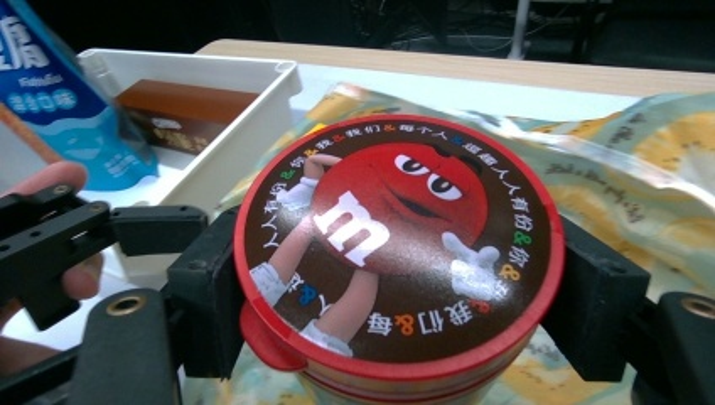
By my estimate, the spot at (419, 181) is eighty millimetres from the camera.
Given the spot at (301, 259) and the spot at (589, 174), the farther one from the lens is the spot at (589, 174).
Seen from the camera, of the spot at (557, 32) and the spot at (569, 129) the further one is the spot at (557, 32).
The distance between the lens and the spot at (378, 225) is seventy-four millimetres.
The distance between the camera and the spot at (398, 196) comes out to seventy-eight millimetres.
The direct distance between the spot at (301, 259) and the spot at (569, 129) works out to one hundred fifty-nine millimetres.
